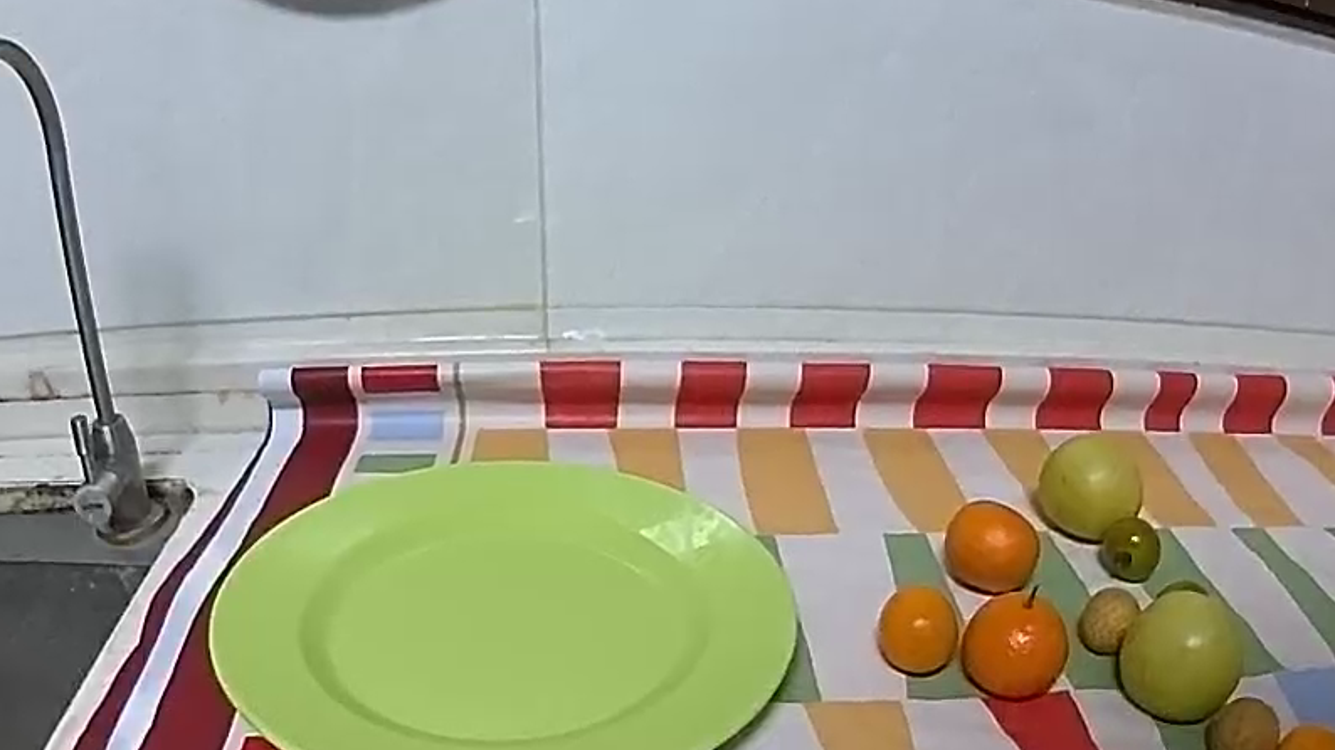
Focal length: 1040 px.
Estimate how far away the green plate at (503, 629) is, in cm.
38.5
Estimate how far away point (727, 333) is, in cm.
56.0
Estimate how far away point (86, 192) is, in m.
0.519
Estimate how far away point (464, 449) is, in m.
0.547
